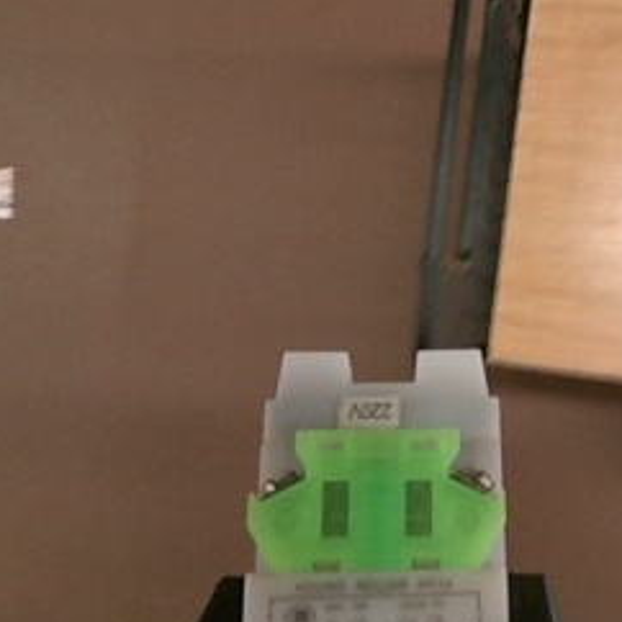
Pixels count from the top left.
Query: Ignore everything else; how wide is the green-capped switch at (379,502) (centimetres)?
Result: Approximately 2.0 centimeters
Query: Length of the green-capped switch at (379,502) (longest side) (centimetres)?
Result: Approximately 3.6 centimeters
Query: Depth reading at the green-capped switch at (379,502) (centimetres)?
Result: Approximately 14.2 centimeters
